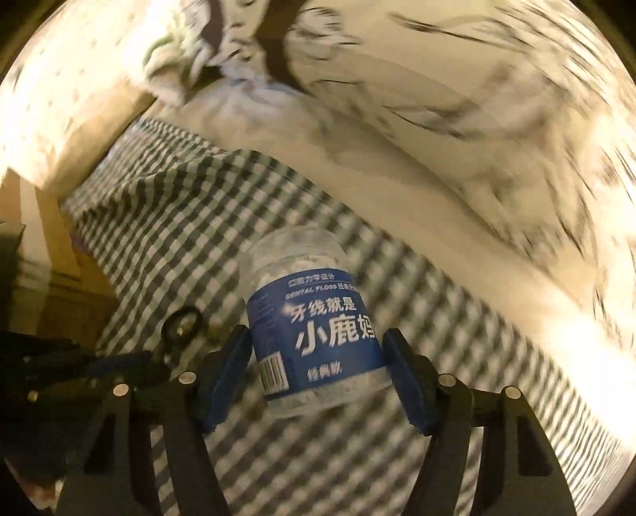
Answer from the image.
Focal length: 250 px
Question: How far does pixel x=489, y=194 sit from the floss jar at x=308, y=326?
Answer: 5.7 in

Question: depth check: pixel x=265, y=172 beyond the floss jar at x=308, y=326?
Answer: yes

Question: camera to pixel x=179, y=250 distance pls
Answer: 7.5 in

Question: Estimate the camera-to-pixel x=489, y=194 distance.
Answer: 5.2 in

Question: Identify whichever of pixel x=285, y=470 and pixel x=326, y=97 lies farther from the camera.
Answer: pixel x=326, y=97

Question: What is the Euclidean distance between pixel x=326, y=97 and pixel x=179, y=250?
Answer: 7.0 in

